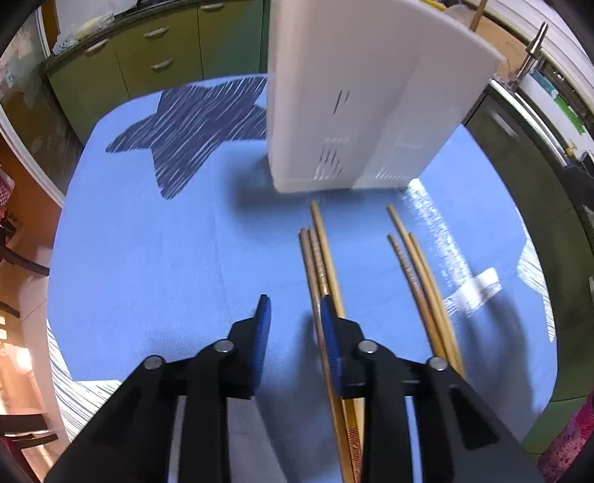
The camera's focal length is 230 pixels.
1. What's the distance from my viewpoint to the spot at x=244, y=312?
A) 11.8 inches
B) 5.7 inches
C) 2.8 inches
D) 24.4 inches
B
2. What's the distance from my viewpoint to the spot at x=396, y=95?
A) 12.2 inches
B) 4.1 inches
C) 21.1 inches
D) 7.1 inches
B
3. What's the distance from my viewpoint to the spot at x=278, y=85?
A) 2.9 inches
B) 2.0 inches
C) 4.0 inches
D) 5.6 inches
C
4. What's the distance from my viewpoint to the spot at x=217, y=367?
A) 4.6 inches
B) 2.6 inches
B
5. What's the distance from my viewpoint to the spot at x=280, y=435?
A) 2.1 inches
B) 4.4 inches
B
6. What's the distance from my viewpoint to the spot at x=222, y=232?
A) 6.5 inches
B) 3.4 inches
A
